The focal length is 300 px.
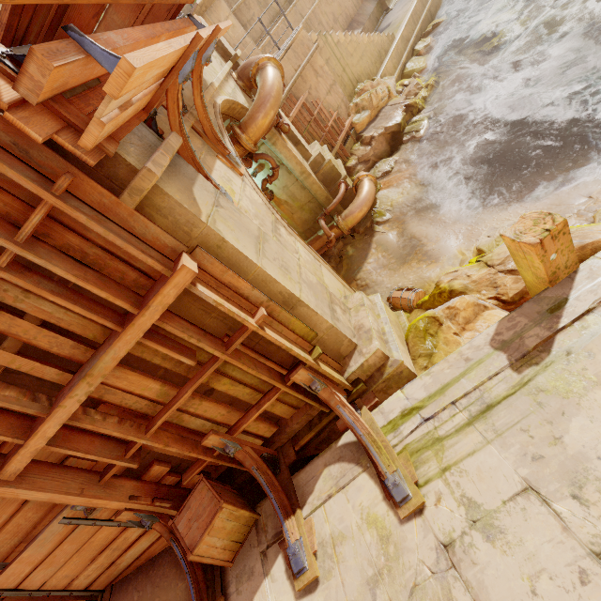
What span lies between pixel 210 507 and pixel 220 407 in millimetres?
1038

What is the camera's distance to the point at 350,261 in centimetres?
884

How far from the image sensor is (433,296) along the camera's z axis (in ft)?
18.3

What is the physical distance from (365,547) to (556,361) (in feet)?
8.73

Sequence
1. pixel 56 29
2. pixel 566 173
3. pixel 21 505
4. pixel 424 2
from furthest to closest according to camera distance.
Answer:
pixel 424 2 > pixel 566 173 > pixel 21 505 > pixel 56 29

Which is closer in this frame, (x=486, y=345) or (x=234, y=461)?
(x=486, y=345)

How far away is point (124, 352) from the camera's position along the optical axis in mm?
2486

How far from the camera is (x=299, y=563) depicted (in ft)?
9.86

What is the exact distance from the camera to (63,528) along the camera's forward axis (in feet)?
10.7

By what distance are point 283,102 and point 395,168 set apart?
4.24 meters

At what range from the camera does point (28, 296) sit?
7.59 feet

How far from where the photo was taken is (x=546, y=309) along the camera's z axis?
3.40m

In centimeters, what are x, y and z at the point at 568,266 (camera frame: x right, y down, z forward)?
(306, -39, 343)

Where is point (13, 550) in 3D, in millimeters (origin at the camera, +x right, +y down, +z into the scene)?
(-3403, 2969, 3564)

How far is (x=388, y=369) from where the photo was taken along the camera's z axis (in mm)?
3797

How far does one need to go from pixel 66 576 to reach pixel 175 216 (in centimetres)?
463

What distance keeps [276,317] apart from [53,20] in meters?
3.00

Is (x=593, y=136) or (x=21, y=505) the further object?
(x=593, y=136)

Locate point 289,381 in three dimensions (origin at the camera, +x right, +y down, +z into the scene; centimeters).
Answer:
(-12, 93, 343)

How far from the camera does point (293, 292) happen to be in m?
3.22

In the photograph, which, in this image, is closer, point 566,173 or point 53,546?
point 53,546

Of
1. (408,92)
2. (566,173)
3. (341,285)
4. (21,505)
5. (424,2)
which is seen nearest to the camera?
(21,505)

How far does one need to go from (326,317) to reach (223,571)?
314 centimetres
